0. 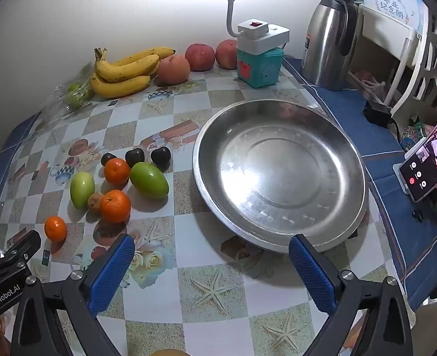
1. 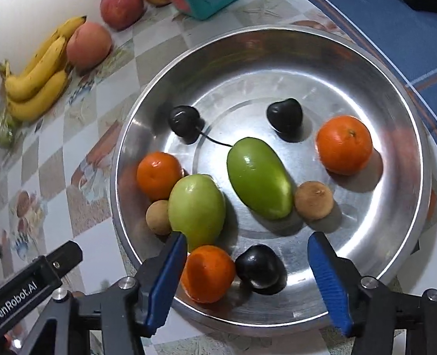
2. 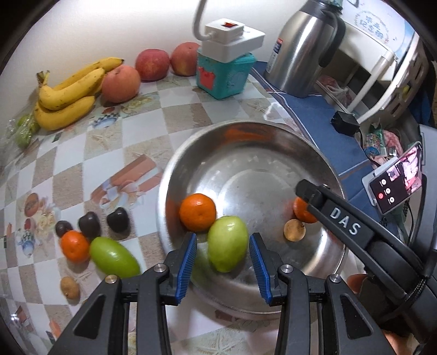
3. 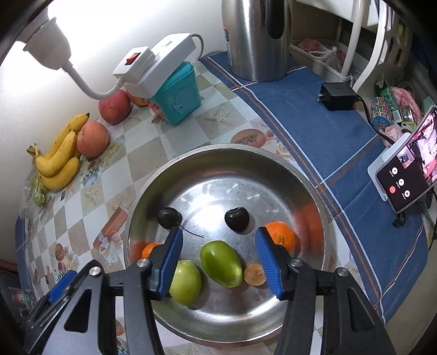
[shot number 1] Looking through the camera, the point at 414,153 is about 11 centimetres away.
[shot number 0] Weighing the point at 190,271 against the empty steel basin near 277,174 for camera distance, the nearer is the point at 190,271.
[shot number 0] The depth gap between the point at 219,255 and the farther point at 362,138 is 9 centimetres.
